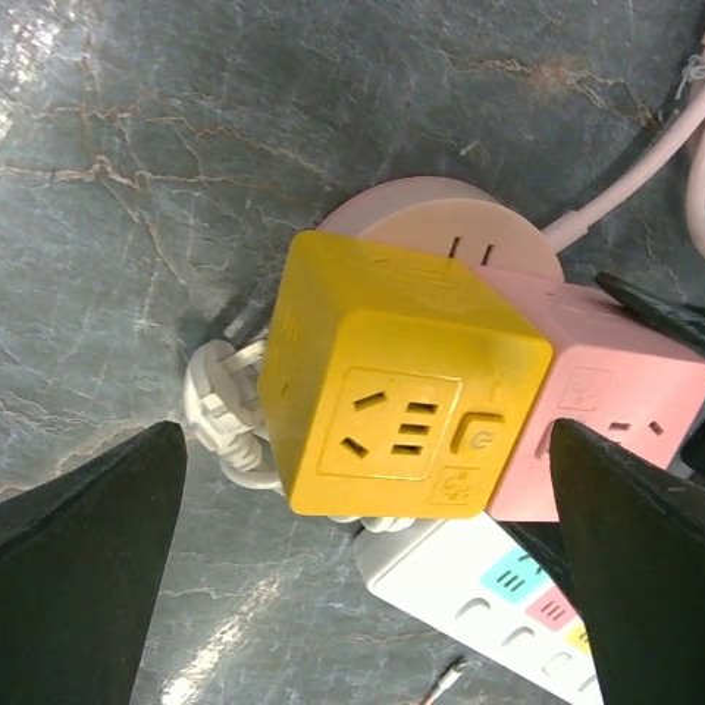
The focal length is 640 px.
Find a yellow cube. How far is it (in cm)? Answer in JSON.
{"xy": [403, 370], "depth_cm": 15.0}
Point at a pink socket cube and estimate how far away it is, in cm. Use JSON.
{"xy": [629, 382], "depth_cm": 17.4}
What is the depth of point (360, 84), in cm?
20.2
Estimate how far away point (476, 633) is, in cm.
30.8
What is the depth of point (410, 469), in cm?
16.5
